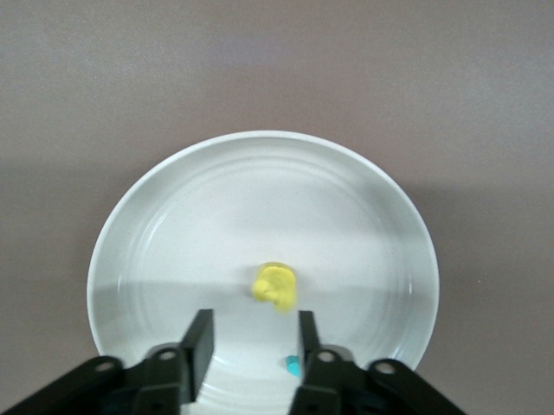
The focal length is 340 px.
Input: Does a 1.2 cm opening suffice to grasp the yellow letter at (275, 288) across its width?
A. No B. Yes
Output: A
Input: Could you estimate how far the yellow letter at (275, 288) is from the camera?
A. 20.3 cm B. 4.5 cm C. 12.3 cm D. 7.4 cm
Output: A
